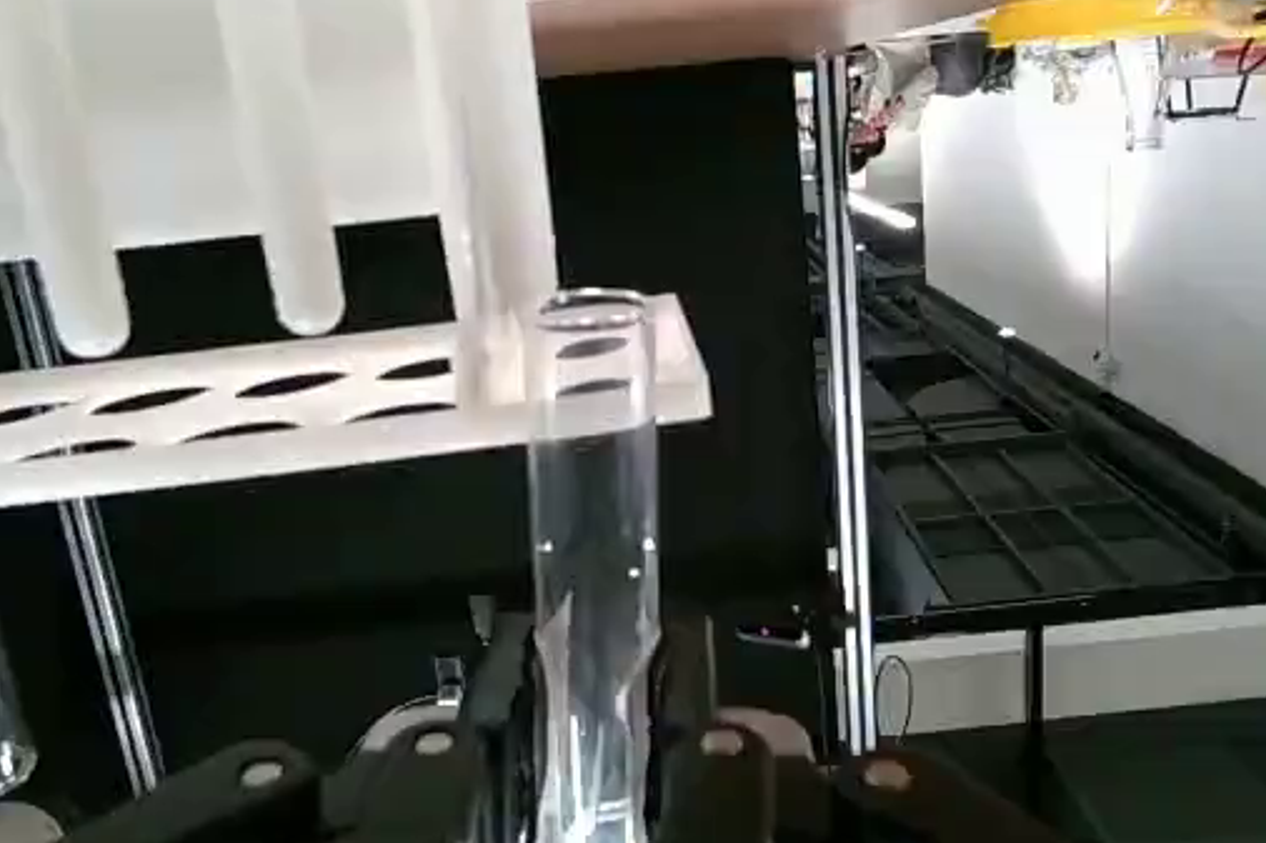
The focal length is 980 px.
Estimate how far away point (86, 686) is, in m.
1.49
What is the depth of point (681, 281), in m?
1.42
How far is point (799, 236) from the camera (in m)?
1.41
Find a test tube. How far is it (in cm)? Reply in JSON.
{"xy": [591, 353], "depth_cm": 12.7}
